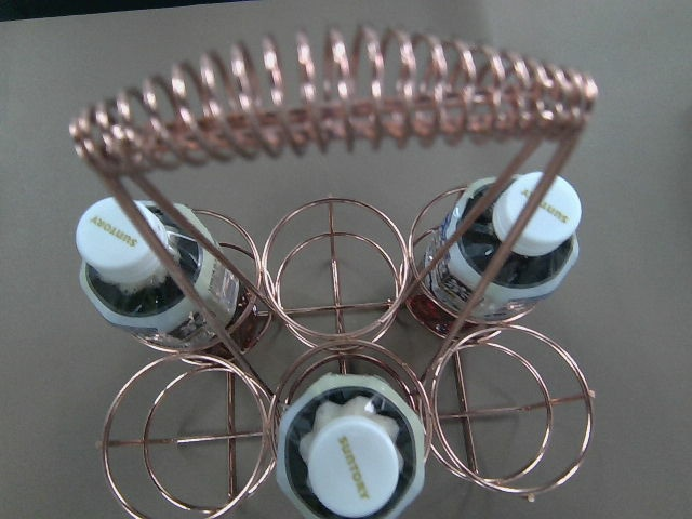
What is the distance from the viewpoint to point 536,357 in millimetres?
393

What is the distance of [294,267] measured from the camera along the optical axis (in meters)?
0.418

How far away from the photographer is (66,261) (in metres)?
0.416

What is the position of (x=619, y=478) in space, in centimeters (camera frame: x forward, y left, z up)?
(36.4, -19.8, -15.7)

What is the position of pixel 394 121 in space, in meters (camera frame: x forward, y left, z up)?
(0.088, -0.008, 0.025)

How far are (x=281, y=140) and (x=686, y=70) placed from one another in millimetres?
546

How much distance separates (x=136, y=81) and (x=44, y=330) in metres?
0.240

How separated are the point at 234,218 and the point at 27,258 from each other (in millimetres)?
173

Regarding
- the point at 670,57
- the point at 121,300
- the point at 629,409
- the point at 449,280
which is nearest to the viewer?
the point at 121,300

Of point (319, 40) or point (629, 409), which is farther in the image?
point (319, 40)

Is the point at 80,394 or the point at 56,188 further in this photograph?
the point at 56,188

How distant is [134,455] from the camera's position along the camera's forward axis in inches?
14.46

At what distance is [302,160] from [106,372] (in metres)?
0.236

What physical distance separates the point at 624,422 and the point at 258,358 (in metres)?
0.281

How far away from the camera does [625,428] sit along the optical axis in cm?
37.5

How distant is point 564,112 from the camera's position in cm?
8.9

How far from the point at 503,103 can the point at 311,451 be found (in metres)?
0.130

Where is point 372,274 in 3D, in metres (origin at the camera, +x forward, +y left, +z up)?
(0.416, -0.021, -0.010)

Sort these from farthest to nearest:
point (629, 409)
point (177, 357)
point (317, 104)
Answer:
point (629, 409)
point (177, 357)
point (317, 104)

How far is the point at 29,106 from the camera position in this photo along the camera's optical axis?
1.521 ft

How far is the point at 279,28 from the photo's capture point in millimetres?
495

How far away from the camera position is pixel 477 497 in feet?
1.180

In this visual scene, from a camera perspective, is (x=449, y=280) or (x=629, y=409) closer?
(x=449, y=280)
